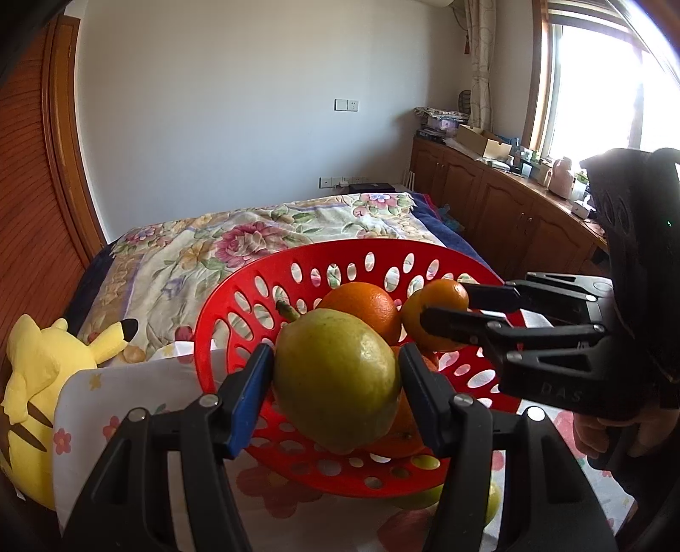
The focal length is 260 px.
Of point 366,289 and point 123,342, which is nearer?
point 366,289

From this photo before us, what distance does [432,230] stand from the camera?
1033 millimetres

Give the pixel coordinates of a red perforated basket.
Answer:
(340, 251)

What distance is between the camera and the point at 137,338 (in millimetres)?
516

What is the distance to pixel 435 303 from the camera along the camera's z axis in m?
0.154

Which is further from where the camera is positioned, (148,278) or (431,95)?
(431,95)

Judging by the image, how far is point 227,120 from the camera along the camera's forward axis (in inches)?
52.63

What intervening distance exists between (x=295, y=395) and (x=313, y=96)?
184.1 centimetres

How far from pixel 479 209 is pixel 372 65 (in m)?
1.229

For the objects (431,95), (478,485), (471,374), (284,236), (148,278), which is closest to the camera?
(478,485)

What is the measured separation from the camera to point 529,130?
114.1cm

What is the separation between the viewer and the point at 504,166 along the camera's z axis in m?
1.187

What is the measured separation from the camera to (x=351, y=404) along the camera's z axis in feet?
0.286

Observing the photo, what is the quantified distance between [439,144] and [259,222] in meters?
1.398

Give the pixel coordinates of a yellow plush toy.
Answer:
(34,382)

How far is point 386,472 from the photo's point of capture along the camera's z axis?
12.3 cm

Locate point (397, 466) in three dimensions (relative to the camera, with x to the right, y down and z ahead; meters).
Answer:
(0.037, 0.116, 0.131)

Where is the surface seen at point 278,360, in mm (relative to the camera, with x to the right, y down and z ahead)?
(-25, 33, 105)

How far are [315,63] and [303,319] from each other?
1.832 m

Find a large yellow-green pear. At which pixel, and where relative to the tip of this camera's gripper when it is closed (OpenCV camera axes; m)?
(336,391), offset (0.000, 0.005, -0.042)
